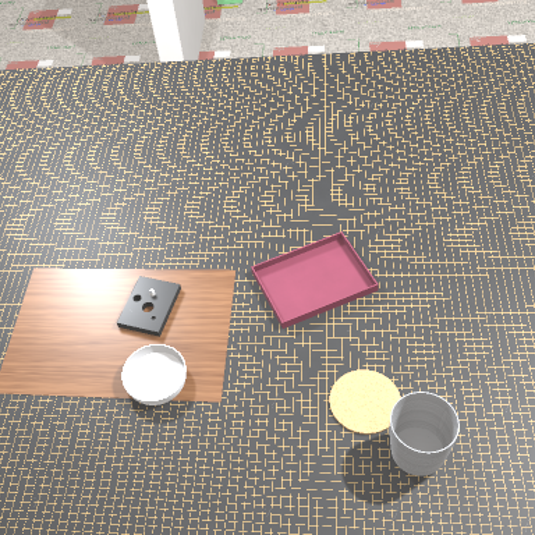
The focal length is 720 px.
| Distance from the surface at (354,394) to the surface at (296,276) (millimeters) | 218 mm |
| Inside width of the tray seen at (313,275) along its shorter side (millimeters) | 112 mm |
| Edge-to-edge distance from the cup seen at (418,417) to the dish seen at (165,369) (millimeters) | 285 mm |
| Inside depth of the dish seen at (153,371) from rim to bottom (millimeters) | 16 mm |
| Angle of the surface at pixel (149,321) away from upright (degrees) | 90° |
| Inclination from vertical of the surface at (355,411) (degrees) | 90° |
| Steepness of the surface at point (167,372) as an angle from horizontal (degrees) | 0° |
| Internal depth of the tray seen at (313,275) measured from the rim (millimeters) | 13 mm |
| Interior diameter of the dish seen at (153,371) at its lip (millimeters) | 89 mm |
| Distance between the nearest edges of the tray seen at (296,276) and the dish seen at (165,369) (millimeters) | 152 mm |
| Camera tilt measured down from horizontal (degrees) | 52° |
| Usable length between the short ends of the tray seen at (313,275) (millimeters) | 151 mm |
